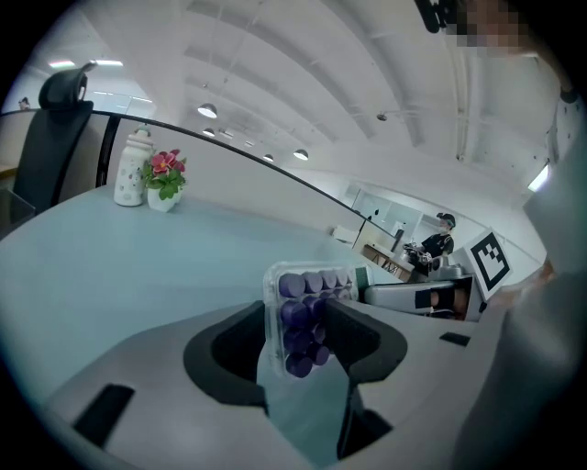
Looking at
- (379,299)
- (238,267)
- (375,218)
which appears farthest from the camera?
(375,218)

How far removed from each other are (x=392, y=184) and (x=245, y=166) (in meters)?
3.870

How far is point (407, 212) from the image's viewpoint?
4042 millimetres

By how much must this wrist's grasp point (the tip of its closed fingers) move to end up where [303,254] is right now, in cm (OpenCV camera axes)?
(1.8, 1.4, 32.2)

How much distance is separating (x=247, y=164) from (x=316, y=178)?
5.098m

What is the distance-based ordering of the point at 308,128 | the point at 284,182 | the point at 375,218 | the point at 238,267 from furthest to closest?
1. the point at 375,218
2. the point at 308,128
3. the point at 284,182
4. the point at 238,267

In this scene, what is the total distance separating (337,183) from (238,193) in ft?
15.023

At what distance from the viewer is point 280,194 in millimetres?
697

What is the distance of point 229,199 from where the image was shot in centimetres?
56.9

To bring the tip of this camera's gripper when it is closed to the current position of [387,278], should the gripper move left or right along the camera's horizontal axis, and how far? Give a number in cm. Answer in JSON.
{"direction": "right", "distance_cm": 42.5}

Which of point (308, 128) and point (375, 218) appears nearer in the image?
point (308, 128)

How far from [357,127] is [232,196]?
14.706 feet

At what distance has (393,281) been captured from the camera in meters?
0.549

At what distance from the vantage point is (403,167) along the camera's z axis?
2.875 meters

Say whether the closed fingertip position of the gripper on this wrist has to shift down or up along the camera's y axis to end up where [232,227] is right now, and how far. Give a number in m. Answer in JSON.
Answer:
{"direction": "up", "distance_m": 0.071}

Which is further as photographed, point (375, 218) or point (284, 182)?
point (375, 218)

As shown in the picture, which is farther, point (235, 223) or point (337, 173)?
point (337, 173)

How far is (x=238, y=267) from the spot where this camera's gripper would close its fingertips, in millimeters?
173

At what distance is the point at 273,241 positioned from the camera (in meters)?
0.429

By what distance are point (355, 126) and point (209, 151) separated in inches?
176.06

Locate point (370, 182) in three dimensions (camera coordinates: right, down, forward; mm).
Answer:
(2136, -1449, 3529)

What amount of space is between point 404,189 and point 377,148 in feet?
5.233

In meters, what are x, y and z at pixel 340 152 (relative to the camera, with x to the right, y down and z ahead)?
(1.614, -2.827, 4.349)

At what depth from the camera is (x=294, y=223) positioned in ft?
2.719

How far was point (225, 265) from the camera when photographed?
0.748 feet

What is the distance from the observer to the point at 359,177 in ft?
12.456

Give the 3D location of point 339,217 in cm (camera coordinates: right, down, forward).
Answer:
(35.0, -12.6, 104.4)
